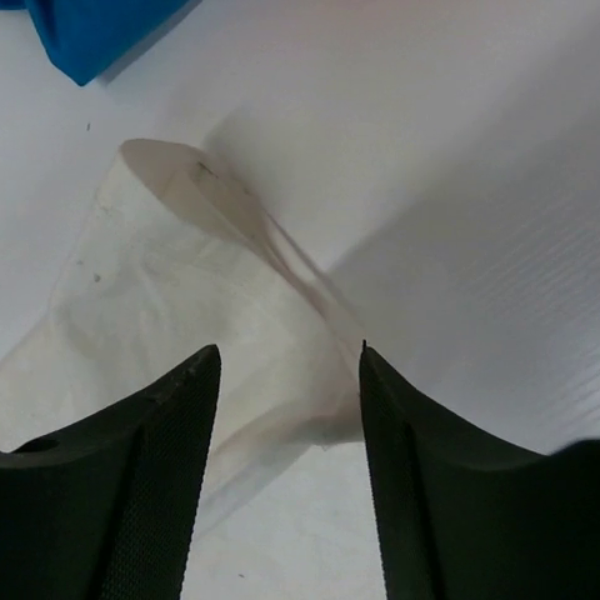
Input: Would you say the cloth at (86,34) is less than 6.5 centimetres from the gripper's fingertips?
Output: No.
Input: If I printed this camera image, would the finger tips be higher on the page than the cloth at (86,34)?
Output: No.
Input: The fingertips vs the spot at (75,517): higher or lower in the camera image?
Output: Higher.
